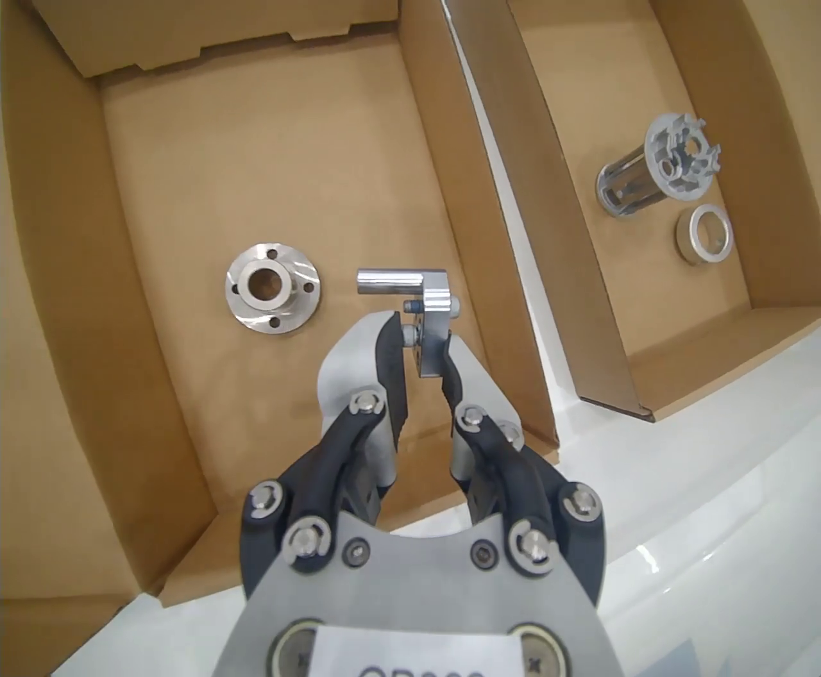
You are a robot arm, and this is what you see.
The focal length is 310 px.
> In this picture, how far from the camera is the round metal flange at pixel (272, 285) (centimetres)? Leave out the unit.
19.9
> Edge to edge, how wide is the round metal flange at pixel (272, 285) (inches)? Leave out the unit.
2.3
